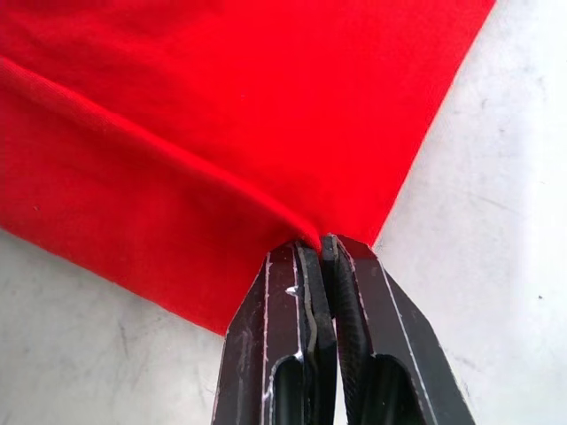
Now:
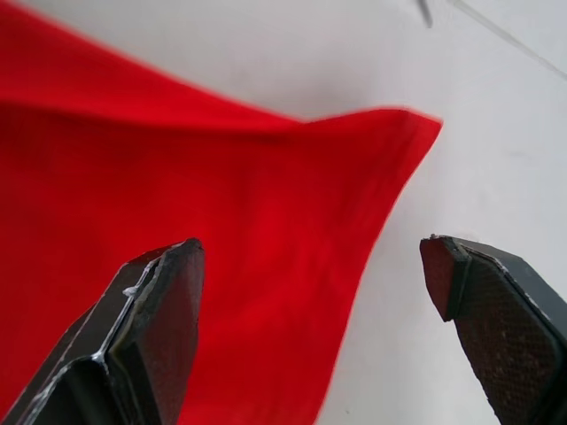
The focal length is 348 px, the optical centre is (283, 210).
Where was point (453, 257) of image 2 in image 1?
on the gripper
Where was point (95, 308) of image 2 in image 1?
on the gripper
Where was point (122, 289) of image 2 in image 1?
on the gripper
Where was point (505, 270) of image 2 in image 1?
on the gripper
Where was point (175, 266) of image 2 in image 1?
on the gripper
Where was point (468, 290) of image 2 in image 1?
on the gripper
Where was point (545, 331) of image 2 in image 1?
on the gripper
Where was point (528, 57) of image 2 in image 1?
out of view
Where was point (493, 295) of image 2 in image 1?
on the gripper
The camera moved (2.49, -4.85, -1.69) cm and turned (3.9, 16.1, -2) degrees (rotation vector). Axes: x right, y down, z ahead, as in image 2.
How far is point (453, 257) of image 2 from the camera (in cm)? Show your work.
Match in image 1: it moves with the camera, so can't triangulate
Depth by eye ≈ 8.0 cm
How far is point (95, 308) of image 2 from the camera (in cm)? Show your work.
Match in image 1: it moves with the camera, so can't triangulate
Depth by eye ≈ 6.1 cm
